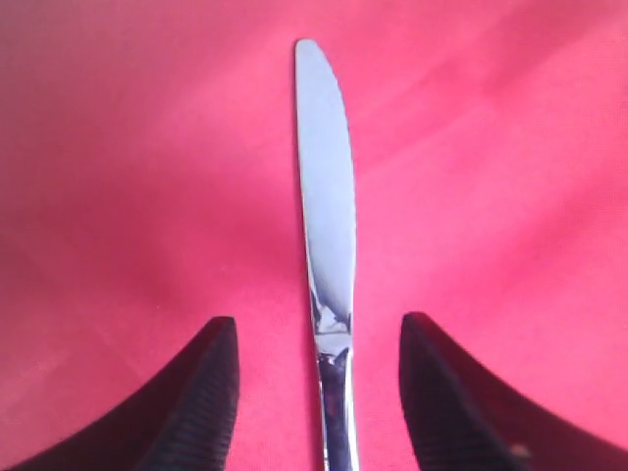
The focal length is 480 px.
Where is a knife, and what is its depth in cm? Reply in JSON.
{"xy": [327, 195], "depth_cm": 15.7}
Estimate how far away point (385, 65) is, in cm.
16.7
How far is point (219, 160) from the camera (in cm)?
15.7
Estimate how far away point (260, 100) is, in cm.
16.2
